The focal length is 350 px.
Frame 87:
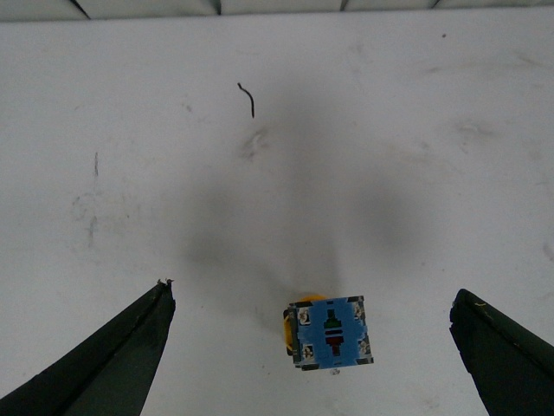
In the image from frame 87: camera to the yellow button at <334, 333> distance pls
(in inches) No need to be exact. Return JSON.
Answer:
{"answer_in": 6}
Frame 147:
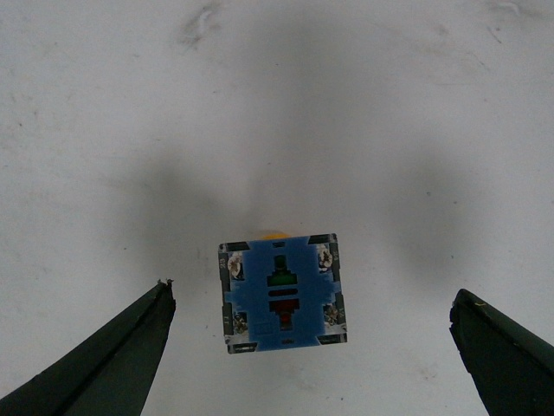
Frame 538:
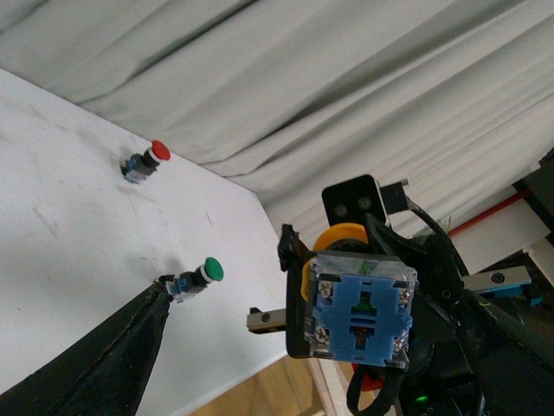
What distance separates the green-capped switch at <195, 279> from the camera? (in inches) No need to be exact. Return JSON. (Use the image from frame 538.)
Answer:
{"answer_in": 19}
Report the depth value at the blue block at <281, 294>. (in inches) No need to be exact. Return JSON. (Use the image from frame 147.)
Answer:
{"answer_in": 4}
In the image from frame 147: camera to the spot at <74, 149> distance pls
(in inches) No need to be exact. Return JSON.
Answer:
{"answer_in": 7}
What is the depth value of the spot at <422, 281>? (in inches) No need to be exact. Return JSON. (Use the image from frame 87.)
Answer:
{"answer_in": 10}
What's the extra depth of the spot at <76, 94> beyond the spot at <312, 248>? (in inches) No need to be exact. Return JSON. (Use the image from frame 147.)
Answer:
{"answer_in": 3}
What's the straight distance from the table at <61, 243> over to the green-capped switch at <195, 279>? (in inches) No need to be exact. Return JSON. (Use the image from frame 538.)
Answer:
{"answer_in": 7}
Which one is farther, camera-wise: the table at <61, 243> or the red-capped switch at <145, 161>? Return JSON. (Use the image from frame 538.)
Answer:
{"answer": "red-capped switch"}
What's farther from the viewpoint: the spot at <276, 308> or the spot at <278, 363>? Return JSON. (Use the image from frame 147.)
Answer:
{"answer": "spot at <278, 363>"}
